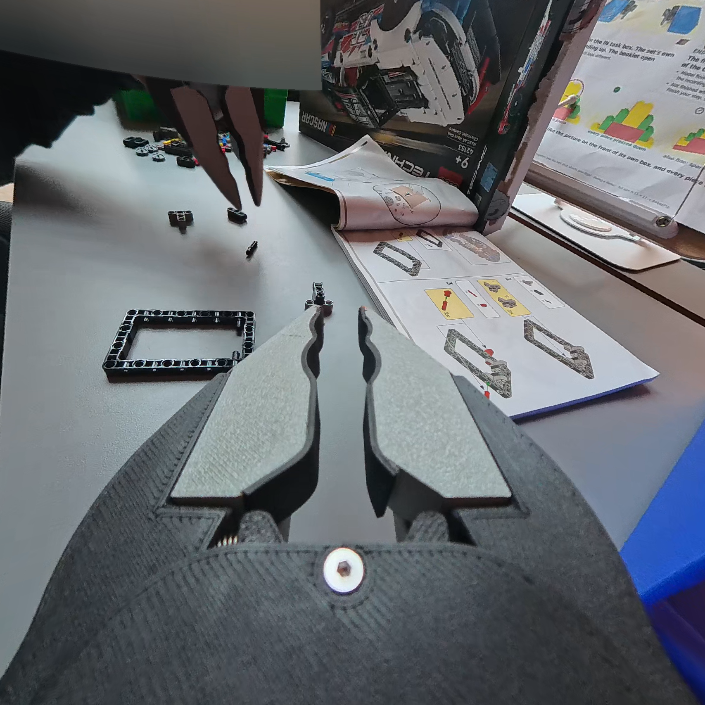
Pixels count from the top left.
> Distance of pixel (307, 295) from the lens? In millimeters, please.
288
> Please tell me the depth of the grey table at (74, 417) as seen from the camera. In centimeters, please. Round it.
18
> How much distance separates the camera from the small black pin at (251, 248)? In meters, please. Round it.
0.31
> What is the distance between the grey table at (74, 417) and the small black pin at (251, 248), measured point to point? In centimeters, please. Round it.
20
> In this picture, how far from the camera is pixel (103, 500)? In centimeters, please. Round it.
6
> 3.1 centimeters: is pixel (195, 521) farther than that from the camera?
yes
